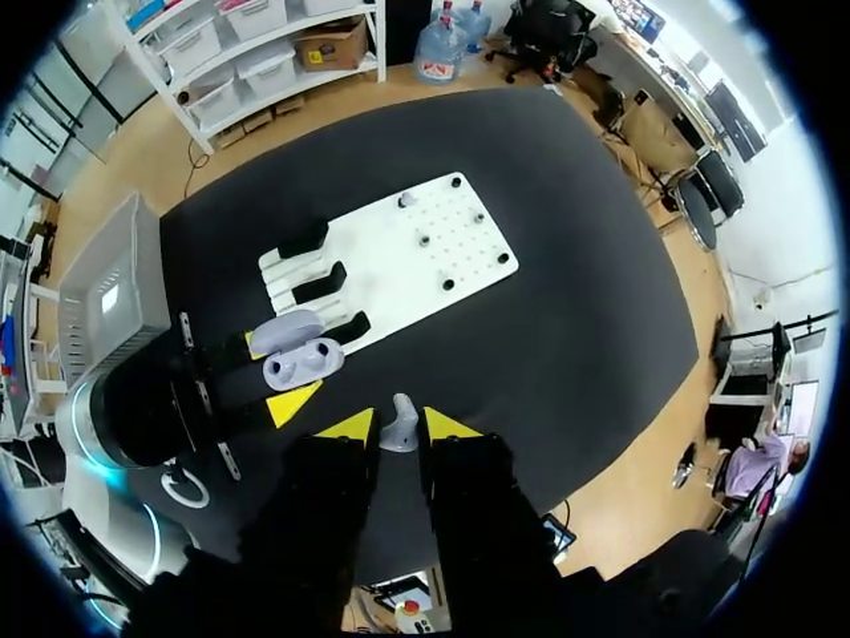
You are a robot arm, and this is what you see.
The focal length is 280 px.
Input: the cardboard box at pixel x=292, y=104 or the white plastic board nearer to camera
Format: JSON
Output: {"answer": "white plastic board"}
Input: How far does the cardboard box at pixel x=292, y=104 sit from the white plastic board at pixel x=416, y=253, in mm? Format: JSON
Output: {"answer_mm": 1552}
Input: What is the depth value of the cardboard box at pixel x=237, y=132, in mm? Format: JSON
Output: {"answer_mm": 1150}
